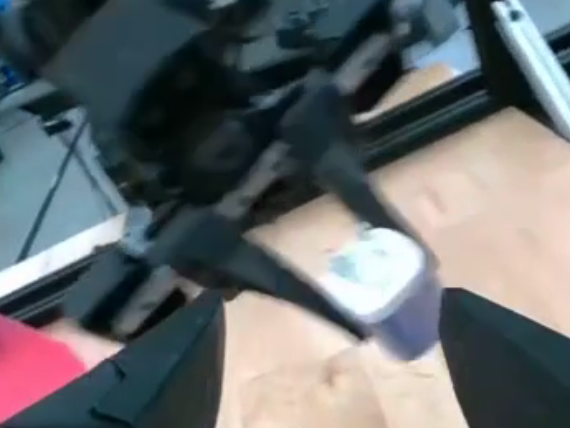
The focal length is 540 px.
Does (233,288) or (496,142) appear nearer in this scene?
(233,288)

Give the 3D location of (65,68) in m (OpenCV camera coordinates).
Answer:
(-0.073, -0.048, 0.177)

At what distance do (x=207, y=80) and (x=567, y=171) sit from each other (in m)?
0.33

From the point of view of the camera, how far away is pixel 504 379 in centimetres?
8.1

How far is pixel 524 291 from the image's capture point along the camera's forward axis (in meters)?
0.35

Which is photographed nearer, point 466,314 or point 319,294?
point 466,314

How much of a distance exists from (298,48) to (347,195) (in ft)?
1.87

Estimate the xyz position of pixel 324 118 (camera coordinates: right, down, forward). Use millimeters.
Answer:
(15, -36, 203)

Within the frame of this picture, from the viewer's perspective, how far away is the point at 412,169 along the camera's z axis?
1.699 feet

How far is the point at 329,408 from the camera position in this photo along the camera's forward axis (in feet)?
1.14

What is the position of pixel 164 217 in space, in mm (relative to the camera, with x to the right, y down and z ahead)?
(-49, 1, 216)

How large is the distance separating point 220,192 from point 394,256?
0.278 ft

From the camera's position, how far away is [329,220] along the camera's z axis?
1.665 ft

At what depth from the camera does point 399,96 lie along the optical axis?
2.007 ft

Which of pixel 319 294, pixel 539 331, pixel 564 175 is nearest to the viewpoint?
pixel 539 331

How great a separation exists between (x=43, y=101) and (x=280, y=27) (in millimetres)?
478

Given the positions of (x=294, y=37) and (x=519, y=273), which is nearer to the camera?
(x=519, y=273)

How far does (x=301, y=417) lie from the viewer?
1.150 ft

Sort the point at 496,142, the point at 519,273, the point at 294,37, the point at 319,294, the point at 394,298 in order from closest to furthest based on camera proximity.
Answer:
the point at 394,298 → the point at 319,294 → the point at 519,273 → the point at 496,142 → the point at 294,37

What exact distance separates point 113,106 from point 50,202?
138.95 inches

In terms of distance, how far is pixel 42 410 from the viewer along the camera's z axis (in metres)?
0.06

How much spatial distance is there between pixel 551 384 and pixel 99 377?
0.06 metres

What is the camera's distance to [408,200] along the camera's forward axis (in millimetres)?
483
